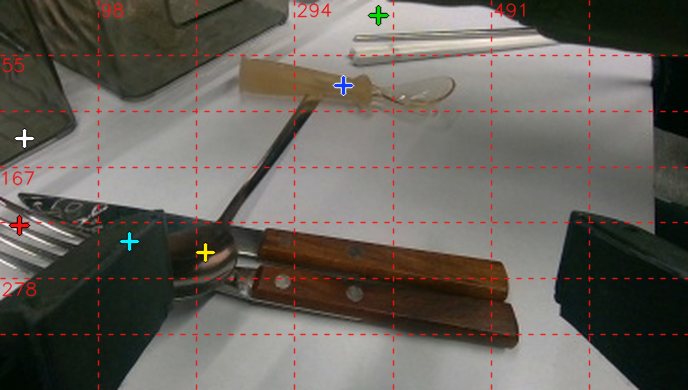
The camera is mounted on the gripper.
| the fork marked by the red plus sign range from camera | 5.9 inches |
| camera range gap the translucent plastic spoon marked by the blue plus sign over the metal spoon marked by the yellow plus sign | 4.2 inches |
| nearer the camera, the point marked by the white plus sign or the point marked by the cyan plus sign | the point marked by the cyan plus sign |
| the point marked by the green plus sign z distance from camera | 13.3 inches |
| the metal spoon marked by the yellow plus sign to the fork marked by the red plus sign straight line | 3.3 inches |
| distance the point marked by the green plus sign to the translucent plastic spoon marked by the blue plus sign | 5.2 inches |
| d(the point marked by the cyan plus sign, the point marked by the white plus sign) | 6.0 inches |
